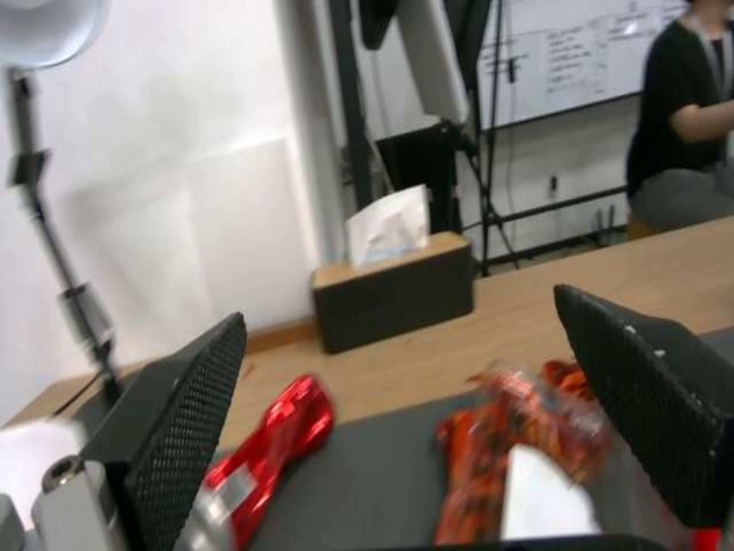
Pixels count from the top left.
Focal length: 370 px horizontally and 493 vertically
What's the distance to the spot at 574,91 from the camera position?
2288mm
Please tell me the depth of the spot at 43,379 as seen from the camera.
641mm
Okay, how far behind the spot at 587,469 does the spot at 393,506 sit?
40mm
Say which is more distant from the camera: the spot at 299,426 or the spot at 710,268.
the spot at 710,268
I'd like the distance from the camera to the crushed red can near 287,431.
333mm
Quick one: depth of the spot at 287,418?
339mm
